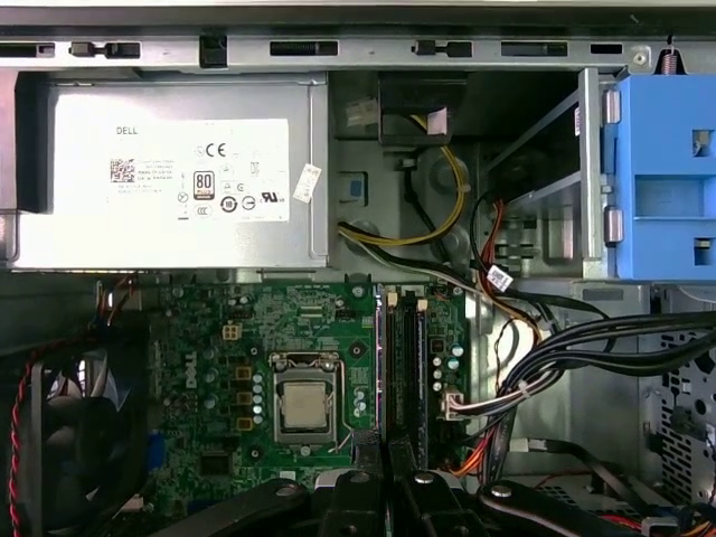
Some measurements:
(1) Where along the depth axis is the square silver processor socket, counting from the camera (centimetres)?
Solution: 31.7cm
